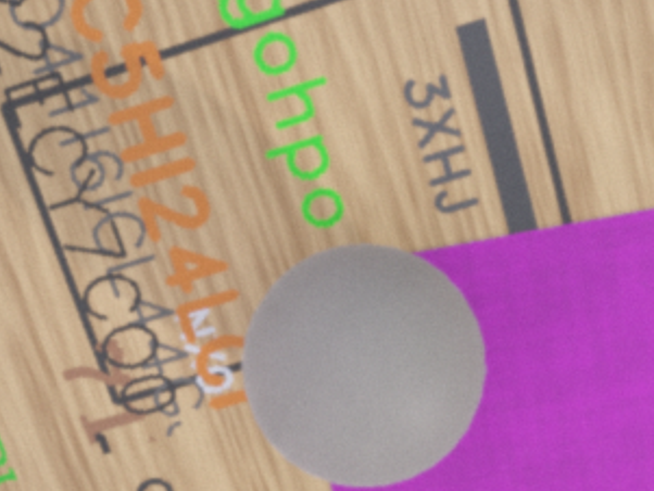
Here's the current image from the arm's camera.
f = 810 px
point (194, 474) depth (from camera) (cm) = 22.5
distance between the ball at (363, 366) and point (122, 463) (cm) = 9.9
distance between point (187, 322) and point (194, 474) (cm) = 4.4
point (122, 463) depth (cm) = 22.5
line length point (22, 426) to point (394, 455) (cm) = 11.7
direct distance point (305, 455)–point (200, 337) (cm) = 6.1
